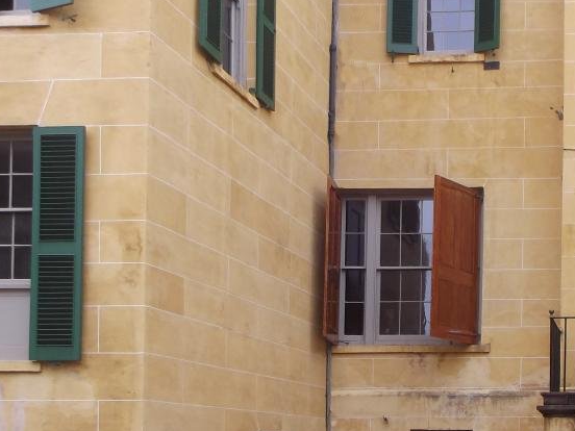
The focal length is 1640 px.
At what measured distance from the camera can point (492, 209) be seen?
1924cm

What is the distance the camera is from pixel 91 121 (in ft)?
43.0

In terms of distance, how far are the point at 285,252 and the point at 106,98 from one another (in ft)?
15.0

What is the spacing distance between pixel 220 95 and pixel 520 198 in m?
5.54

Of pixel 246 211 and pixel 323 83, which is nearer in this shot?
pixel 246 211

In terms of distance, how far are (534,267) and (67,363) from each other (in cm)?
777

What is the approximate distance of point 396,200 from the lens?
19622 millimetres

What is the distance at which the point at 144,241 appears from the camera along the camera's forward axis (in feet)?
42.4

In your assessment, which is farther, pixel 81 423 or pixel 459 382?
pixel 459 382

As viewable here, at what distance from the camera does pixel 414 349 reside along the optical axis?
19150mm

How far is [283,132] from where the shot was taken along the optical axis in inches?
679

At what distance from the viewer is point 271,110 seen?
16.6m

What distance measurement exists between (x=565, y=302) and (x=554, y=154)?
1872 millimetres

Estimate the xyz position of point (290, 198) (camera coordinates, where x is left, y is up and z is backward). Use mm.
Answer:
(-28, 183, -17483)

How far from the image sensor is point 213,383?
14581 millimetres

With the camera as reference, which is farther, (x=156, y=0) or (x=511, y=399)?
(x=511, y=399)

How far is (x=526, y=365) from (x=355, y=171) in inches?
120

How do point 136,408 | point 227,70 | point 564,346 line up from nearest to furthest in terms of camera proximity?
point 136,408, point 227,70, point 564,346

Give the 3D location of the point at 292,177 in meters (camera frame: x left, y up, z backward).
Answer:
(-0.05, 0.41, -17.58)

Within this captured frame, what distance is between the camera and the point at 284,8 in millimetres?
17279

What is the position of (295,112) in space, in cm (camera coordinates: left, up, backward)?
(-8, 111, -1775)

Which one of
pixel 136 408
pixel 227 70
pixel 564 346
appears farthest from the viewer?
pixel 564 346

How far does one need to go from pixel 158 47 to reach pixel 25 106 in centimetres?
116
